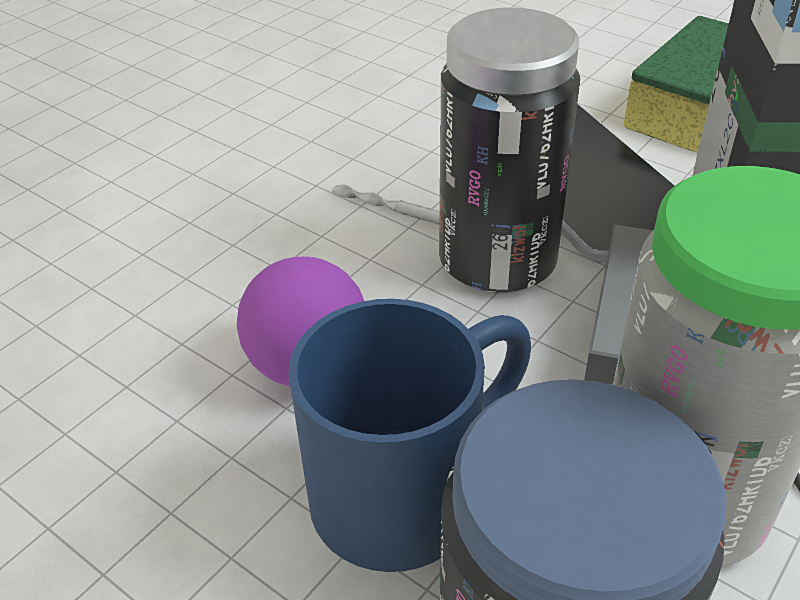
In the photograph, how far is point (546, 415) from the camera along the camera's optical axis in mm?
274

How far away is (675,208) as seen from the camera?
27.3 cm

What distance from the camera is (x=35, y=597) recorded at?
0.336 metres

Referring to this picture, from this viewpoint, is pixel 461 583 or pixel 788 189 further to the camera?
pixel 788 189

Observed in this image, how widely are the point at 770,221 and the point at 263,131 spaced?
14.79 inches

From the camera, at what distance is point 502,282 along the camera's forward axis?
17.46 inches

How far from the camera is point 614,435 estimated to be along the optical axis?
0.267 metres

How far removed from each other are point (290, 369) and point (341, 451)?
0.117 feet

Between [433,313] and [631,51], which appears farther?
[631,51]

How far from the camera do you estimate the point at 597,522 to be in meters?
0.245

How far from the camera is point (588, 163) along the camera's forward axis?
1.724 ft

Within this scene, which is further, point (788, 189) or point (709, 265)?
point (788, 189)

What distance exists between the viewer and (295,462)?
1.247 ft

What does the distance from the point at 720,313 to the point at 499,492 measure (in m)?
0.082

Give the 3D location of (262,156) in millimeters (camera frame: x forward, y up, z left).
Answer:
(554, 89, 85)

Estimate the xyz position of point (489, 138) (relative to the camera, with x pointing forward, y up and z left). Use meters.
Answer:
(0.389, 0.070, -0.039)

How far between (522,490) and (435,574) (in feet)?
0.335
